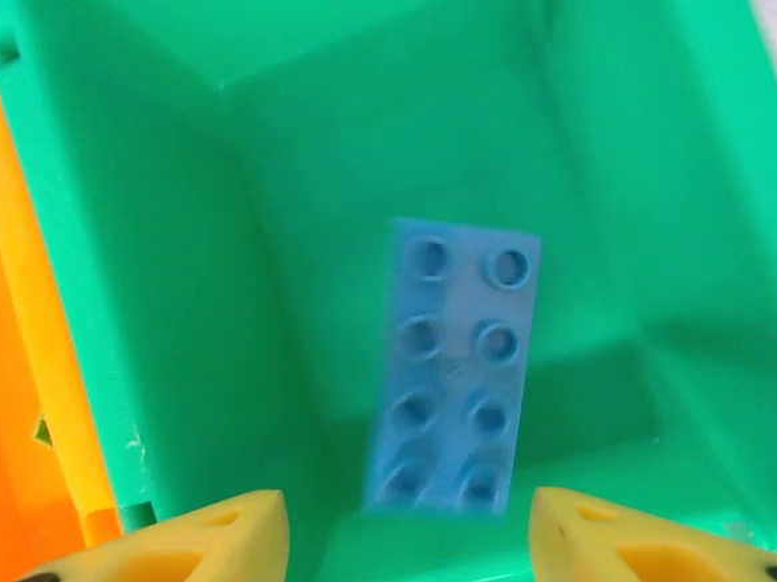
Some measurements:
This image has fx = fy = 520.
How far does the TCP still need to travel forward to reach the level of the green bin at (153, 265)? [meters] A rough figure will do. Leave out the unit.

0.03

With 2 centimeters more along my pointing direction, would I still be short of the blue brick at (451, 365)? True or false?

true

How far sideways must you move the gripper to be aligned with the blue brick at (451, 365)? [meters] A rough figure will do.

0.01 to the right

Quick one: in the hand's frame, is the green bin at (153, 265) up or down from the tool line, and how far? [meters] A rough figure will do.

0.04 up

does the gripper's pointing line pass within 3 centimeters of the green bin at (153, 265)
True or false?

false

